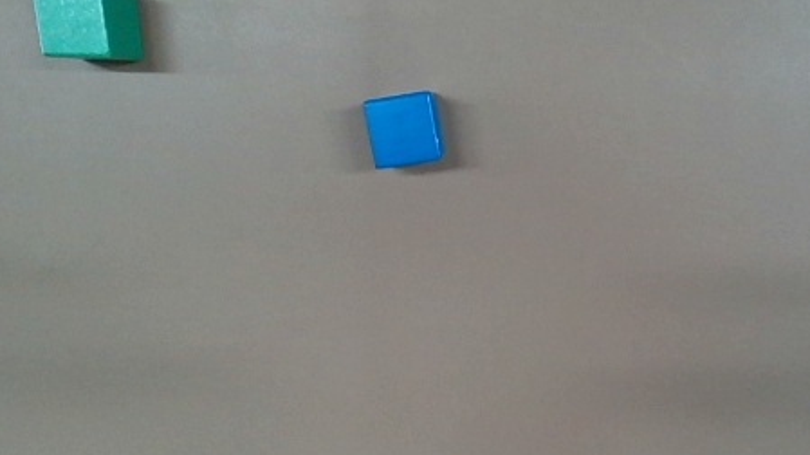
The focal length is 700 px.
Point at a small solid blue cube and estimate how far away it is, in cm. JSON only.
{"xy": [405, 127], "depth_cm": 51.0}
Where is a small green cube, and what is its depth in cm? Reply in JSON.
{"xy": [87, 18], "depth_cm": 48.1}
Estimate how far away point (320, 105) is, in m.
0.550
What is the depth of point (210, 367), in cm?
61.3
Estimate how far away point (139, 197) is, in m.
0.568
